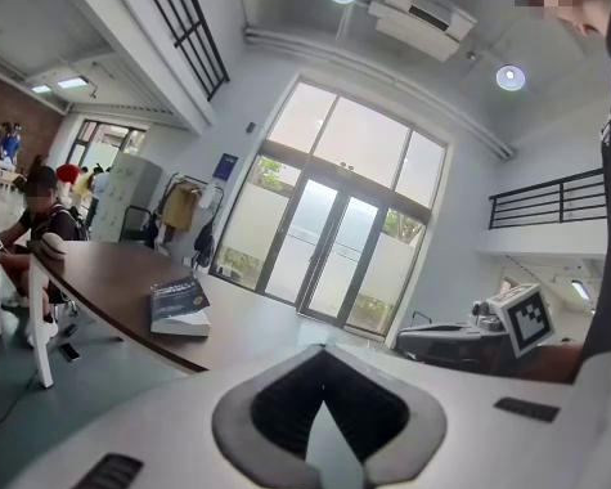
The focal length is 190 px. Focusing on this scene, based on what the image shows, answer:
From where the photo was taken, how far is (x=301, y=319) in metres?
3.25

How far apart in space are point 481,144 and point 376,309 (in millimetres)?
4454

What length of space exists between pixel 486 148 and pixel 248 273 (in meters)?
5.88

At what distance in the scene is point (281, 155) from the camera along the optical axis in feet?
11.25

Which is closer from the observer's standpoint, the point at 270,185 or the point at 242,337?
the point at 242,337

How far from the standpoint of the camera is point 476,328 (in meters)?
0.19

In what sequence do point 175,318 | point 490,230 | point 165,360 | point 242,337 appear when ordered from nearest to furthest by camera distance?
point 165,360 → point 175,318 → point 242,337 → point 490,230

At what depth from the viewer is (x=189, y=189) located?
2.74m

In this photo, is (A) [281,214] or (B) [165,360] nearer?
(B) [165,360]

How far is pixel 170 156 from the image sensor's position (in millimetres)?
3135

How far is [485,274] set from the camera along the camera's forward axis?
3107 millimetres

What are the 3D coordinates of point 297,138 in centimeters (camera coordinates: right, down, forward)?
(-16.6, -204.8, 349.5)

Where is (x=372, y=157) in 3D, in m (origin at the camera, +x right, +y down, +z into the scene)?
(1.290, -1.711, 3.497)

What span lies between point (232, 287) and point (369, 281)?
111.36 inches

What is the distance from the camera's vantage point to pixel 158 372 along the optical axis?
1047 millimetres

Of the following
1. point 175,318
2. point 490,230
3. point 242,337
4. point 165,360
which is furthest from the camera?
point 490,230

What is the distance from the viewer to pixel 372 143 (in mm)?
3506

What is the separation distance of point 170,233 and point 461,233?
525.0 cm

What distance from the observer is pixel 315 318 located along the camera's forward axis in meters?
3.39

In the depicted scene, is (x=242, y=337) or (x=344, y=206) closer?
(x=242, y=337)

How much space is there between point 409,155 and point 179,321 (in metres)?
4.44

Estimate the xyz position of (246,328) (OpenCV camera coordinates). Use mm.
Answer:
(-240, 336, 731)

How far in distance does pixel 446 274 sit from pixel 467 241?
839mm
